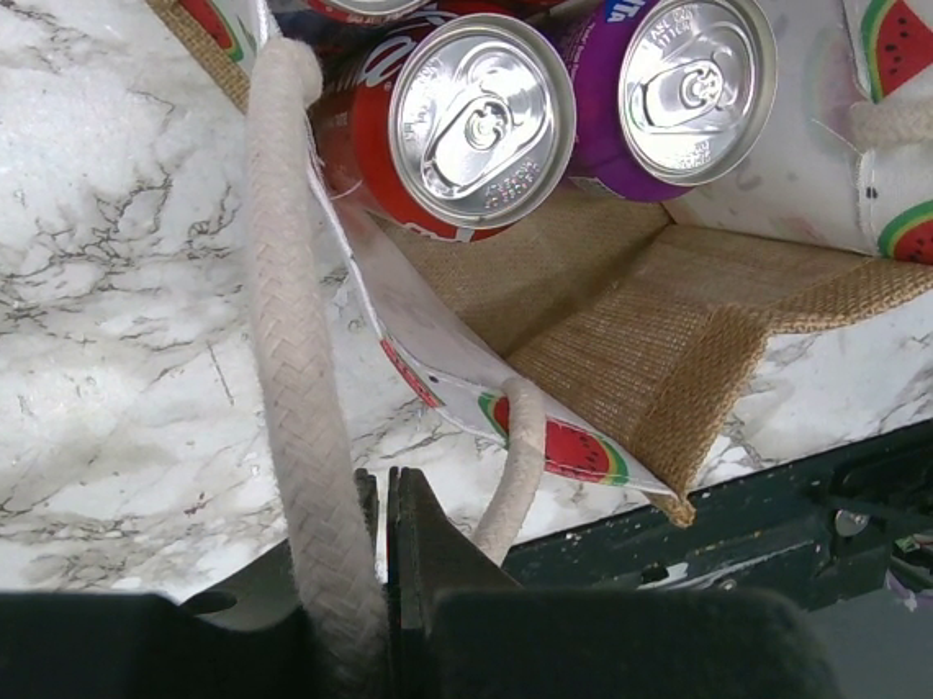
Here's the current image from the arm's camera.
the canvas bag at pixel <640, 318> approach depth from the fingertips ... 0.089 meters.
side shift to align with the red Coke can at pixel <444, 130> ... 0.016 meters right.
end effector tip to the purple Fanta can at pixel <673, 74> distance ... 0.140 meters.
